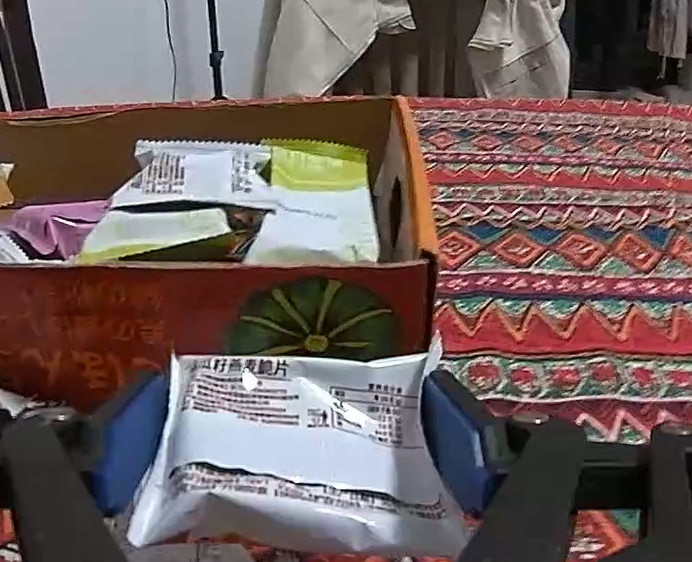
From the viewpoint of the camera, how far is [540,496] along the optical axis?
0.249ft

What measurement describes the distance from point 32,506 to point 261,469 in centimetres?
6.0

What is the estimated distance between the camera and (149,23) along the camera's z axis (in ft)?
5.474

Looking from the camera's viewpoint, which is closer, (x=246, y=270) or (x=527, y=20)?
(x=246, y=270)

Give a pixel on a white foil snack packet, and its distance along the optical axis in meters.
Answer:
[299, 457], 0.128 meters

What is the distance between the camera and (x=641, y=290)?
32.1cm

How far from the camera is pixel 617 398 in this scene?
0.248 metres

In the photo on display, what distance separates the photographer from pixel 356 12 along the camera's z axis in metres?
1.124

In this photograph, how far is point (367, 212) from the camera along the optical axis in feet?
0.869

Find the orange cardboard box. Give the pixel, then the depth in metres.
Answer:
(76, 307), 0.217 metres

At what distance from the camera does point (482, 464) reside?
0.095 m

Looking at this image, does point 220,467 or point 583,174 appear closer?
point 220,467

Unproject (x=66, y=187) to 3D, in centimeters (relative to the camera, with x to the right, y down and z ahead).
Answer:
(-19.1, -6.2, 43.3)

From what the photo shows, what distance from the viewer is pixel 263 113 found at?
1.330ft

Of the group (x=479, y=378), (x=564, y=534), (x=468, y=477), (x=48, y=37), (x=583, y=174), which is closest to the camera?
(x=564, y=534)

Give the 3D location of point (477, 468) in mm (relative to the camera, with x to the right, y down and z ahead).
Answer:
(20, 28, 97)

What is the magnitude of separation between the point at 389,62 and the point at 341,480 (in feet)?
3.794

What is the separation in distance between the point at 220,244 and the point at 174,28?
173.8 centimetres

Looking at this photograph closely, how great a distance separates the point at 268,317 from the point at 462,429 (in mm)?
117
